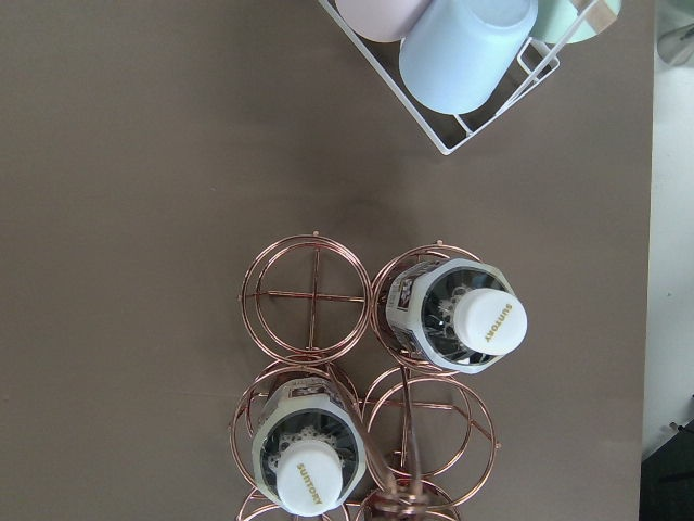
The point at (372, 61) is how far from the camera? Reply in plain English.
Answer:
In this image, the depth of the point at (372, 61) is roughly 18.0 inches.
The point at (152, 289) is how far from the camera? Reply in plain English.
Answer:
In this image, the depth of the point at (152, 289) is roughly 17.7 inches.
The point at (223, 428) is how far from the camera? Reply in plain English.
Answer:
In this image, the depth of the point at (223, 428) is roughly 17.5 inches.
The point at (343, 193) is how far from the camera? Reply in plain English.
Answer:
In this image, the depth of the point at (343, 193) is roughly 18.0 inches.
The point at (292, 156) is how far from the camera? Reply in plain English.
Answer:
In this image, the depth of the point at (292, 156) is roughly 18.1 inches.
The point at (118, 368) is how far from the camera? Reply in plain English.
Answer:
In this image, the depth of the point at (118, 368) is roughly 17.5 inches.
